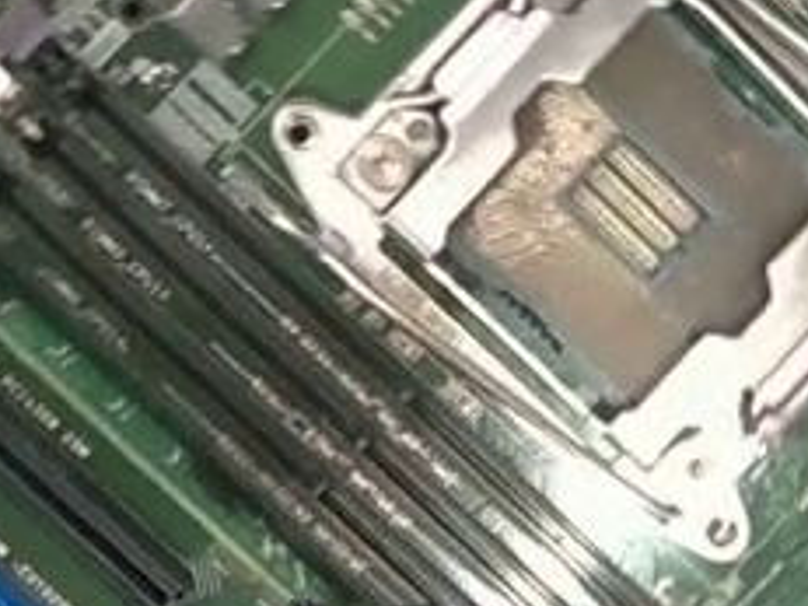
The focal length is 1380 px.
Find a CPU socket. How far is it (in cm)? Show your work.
Position in the image: (624, 190)
Opposite edges: (472, 374), (793, 22)
Apparent span = sqrt((793 - 472)^2 + (374 - 22)^2) = 476 px
True span: about 7.6 cm
Depth = focal length * true span / apparent span = 1380 * 7.6 / 476 = 22.0 cm
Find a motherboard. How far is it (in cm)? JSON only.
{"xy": [337, 40], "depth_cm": 22.1}
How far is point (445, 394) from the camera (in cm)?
22.4
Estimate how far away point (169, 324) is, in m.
0.221
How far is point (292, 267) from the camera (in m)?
0.220
